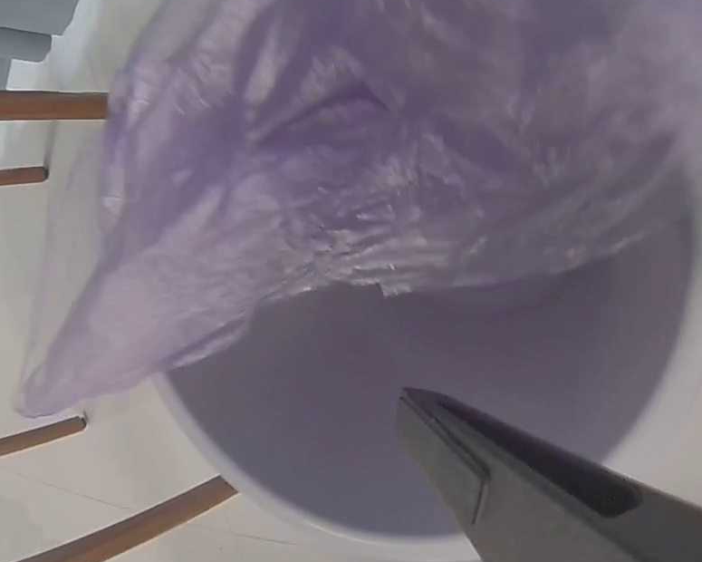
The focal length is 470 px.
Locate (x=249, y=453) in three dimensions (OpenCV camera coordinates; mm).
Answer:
(-38, 72, 192)

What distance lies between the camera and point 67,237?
24.75 inches

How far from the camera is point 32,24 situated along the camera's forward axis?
452 mm

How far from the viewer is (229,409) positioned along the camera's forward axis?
206 millimetres

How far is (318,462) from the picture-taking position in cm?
19.7

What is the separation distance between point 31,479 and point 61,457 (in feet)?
0.76

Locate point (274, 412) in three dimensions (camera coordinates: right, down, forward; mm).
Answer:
(-32, 60, 215)

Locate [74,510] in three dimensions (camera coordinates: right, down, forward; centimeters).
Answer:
(-50.9, 49.2, 81.1)

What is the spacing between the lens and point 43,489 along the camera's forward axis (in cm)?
87.6

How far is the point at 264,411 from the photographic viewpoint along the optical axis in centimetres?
21.3

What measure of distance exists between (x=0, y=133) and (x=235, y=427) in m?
0.82

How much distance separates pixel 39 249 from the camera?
0.68 m

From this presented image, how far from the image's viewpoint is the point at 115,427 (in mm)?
666

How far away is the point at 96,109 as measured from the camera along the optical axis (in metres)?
0.35
